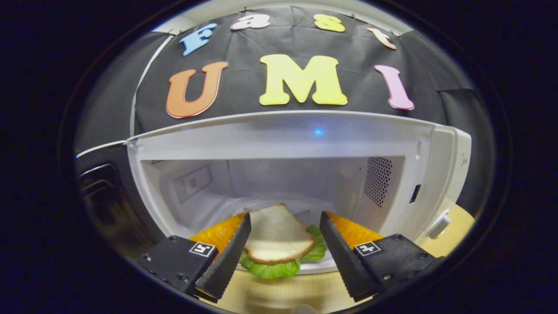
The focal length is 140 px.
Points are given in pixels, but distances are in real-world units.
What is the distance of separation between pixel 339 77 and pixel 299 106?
26.3 cm

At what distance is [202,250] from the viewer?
0.198 ft

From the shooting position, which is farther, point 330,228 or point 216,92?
point 216,92

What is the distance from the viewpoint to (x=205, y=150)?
93mm

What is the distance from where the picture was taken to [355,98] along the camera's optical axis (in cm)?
48.3

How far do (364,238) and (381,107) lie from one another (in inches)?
25.12

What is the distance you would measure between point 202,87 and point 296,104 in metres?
0.432

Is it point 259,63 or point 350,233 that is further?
point 259,63

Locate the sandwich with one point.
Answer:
(277, 237)

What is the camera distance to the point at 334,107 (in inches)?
19.73

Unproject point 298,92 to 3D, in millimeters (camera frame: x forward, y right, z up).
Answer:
(496, 70, 307)

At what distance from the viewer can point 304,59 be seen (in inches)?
18.51

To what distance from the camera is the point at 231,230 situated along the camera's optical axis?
3.93 inches

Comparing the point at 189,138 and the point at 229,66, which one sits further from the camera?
the point at 229,66

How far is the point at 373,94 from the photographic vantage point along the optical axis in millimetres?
461

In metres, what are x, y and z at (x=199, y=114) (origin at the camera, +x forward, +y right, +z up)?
(0.499, -0.352, 0.225)

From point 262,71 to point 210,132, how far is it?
1.826ft

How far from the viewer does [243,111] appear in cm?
50.1
